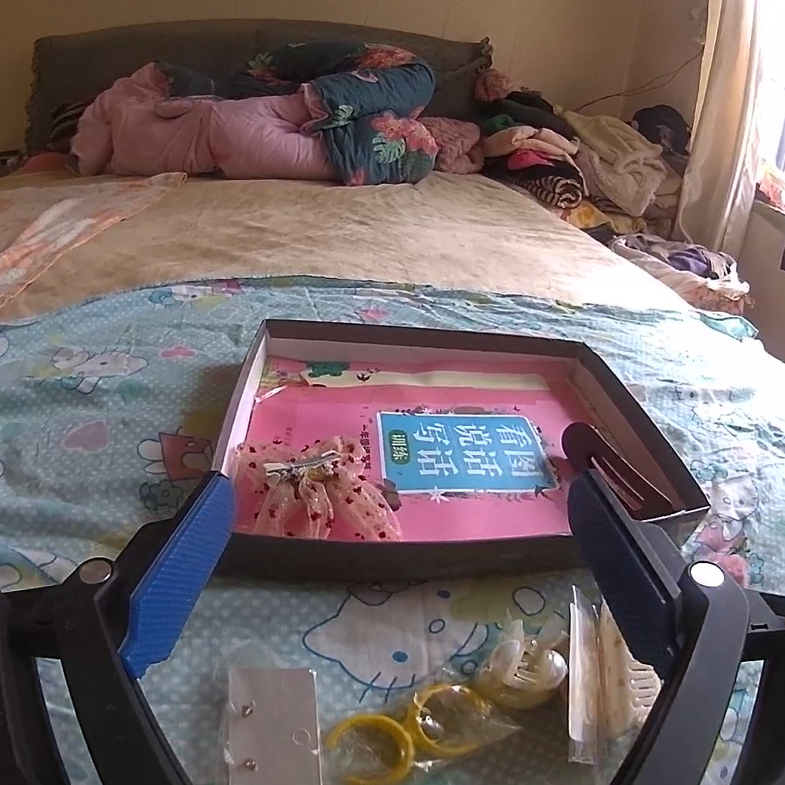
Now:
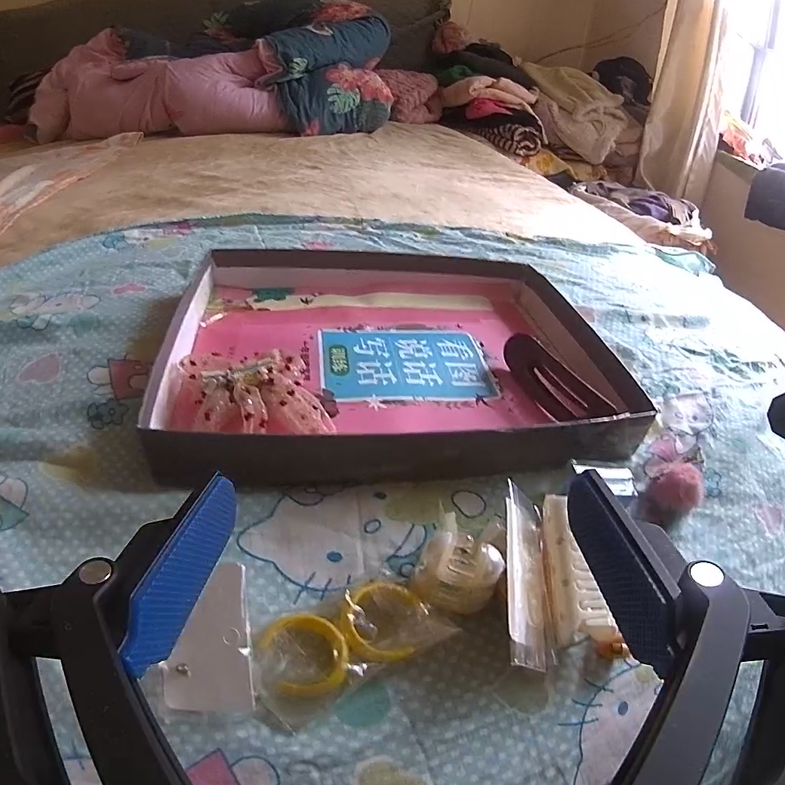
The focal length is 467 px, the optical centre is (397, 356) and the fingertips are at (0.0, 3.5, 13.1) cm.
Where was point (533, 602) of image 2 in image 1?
[589, 701]
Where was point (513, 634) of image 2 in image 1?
[572, 734]
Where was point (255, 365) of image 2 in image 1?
[319, 458]
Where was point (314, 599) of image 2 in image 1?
[379, 698]
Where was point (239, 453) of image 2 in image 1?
[308, 555]
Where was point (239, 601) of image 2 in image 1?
[311, 707]
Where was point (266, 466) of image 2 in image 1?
[330, 562]
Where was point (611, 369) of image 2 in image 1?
[666, 458]
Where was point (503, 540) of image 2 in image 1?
[566, 646]
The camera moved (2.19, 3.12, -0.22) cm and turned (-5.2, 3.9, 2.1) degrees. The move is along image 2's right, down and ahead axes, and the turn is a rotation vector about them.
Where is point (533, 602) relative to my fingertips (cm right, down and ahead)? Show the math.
Same point in image 1: (589, 701)
Lens distortion: too large to triangulate
Estimated depth ≈ 17.2 cm
Right of the camera ≈ 5.7 cm
Down from the camera ≈ 10.4 cm
From the fingertips = (right, down, depth) - fingertips = (5.7, 10.4, 17.2) - (0.0, 3.5, 13.1) = (5.7, 6.9, 4.1) cm
Would closing now pinch that exact spot? no
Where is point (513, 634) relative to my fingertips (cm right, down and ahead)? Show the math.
Same point in image 1: (572, 734)
Lens distortion: too large to triangulate
Estimated depth ≈ 15.3 cm
Right of the camera ≈ 4.5 cm
Down from the camera ≈ 10.8 cm
From the fingertips = (right, down, depth) - fingertips = (4.5, 10.8, 15.3) - (0.0, 3.5, 13.1) = (4.5, 7.3, 2.2) cm
Would closing now pinch that exact spot? no
